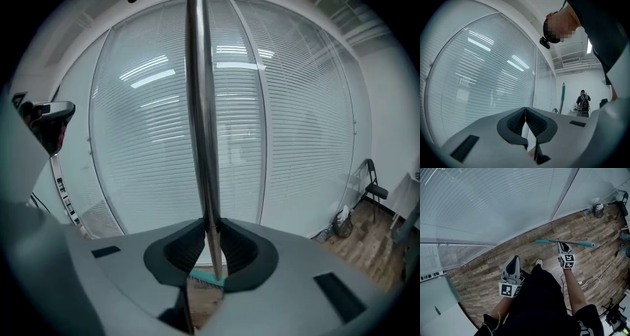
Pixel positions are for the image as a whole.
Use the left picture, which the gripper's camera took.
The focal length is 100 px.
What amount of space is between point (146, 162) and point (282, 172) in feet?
2.208

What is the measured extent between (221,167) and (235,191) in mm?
139

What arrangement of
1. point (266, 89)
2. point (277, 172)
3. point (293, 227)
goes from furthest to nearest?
point (293, 227) → point (277, 172) → point (266, 89)

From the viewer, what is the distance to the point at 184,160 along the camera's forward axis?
0.422 meters

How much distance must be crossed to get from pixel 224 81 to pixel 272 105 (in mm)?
229

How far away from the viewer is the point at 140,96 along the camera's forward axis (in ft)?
1.107

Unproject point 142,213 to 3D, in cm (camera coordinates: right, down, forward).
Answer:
(-43.9, 27.7, 51.7)

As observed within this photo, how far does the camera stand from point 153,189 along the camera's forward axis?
46.7 cm

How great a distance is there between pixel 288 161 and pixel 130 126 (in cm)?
78.7

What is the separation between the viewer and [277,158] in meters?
0.414

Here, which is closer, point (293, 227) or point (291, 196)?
point (291, 196)

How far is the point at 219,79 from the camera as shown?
32.2 centimetres

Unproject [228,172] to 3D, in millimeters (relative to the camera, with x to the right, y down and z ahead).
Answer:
(75, 12, 437)

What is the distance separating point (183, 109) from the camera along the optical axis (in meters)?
0.362

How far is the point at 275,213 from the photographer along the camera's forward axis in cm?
50.4

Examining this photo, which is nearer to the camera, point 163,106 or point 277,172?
point 163,106

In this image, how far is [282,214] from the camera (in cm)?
50.8

